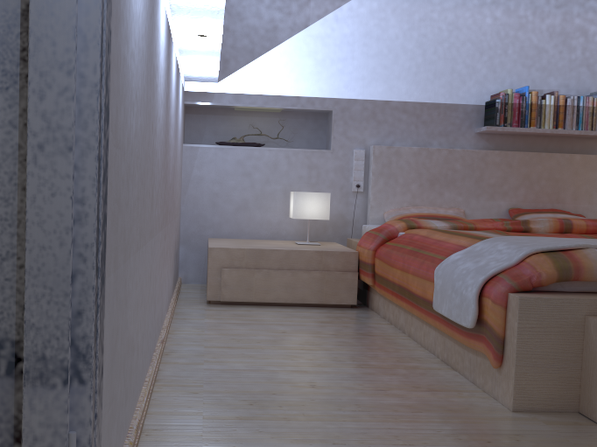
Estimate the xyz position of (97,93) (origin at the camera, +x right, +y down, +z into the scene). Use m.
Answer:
(-0.31, -0.20, 1.18)

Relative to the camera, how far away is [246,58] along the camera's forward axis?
5269mm

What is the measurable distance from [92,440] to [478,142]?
464 cm

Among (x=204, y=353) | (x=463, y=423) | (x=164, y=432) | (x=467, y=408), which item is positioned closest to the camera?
(x=164, y=432)

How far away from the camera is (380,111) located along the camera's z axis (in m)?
5.39

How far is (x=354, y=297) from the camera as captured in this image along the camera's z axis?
4456mm

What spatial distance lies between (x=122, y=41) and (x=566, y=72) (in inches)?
183

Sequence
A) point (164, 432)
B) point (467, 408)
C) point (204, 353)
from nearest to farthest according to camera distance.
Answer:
point (164, 432)
point (467, 408)
point (204, 353)

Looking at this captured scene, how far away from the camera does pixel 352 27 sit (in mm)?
5344

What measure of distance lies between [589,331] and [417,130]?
3.19 meters

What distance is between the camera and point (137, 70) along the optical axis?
6.06 ft

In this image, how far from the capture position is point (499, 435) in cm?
216

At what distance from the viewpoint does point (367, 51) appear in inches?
211

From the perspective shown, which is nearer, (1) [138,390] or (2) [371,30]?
(1) [138,390]

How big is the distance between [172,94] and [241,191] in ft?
5.94

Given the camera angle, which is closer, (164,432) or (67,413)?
(67,413)

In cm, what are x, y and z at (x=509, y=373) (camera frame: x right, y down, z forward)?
(66, 47, 244)

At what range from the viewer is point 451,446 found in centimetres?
204

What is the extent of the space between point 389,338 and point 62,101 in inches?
104

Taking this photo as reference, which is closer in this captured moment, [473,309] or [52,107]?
[52,107]

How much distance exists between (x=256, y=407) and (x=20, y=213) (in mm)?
1290

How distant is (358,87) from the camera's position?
5.37 m

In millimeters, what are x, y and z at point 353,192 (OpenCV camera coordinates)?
(376, -217, 5393)
